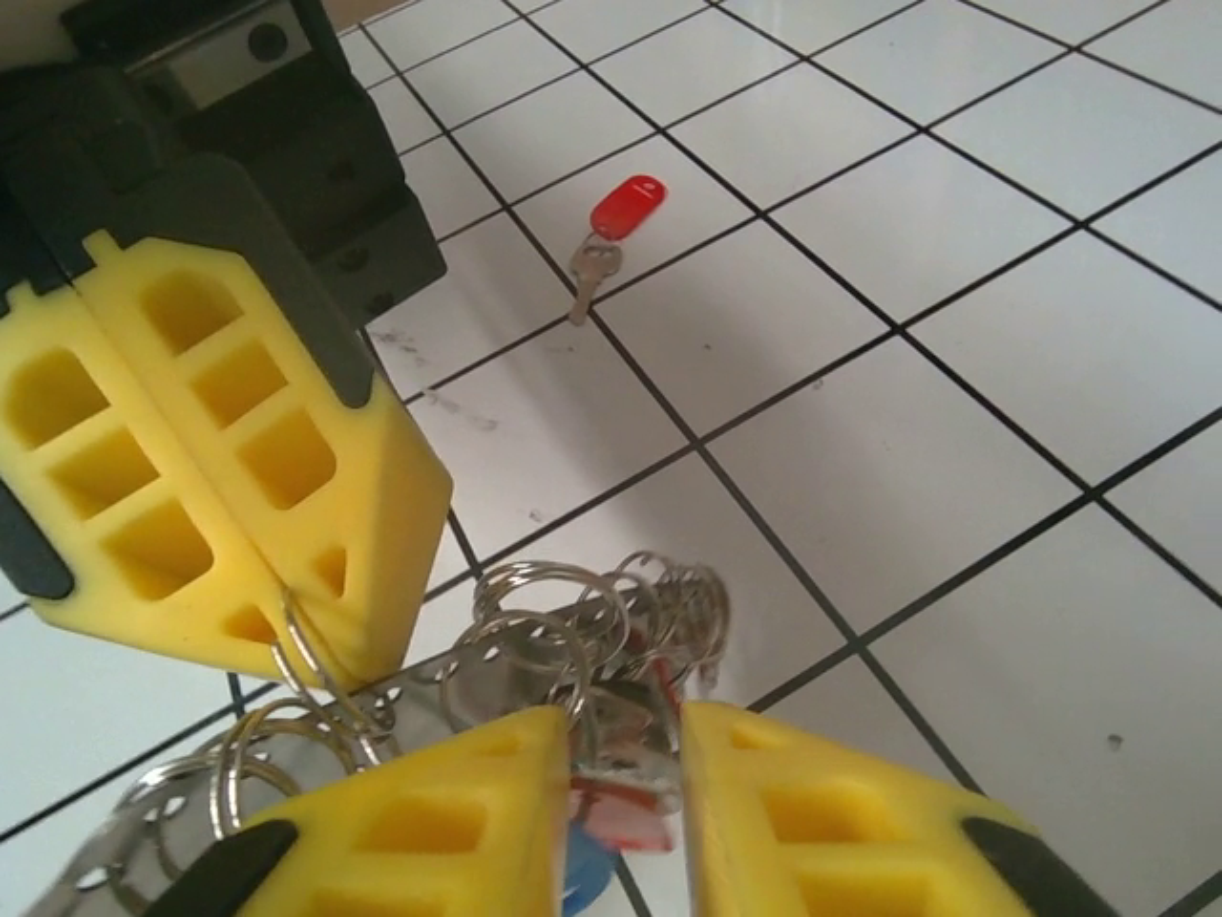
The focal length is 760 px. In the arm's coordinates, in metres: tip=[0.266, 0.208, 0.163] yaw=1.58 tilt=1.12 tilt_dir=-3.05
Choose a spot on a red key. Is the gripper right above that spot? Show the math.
Red key: pixel (625, 209)
Spot straight below the gripper: (712, 906)
Error right in the picture: about -0.017 m
Error up in the picture: about 0.311 m
Picture right, in the arm's axes = (cos(yaw), sin(yaw)) = (cos(1.58), sin(1.58)) = (-0.009, 1.000)
Picture up, in the arm's axes = (-sin(yaw), cos(yaw)) = (-1.000, -0.009)
Move = error right * picture right + error up * picture up = -0.017 * (-0.009, 1.000) + 0.311 * (-1.000, -0.009) = (-0.311, -0.020) m
Goal = tip + move = (0.266, 0.208) + (-0.311, -0.020) = (-0.045, 0.188) m
Distance to move = sqrt((-0.311)^2 + (-0.020)^2) = 0.312 m
Lined up (within 0.02 m)? 0.312 >= 0.02, so no
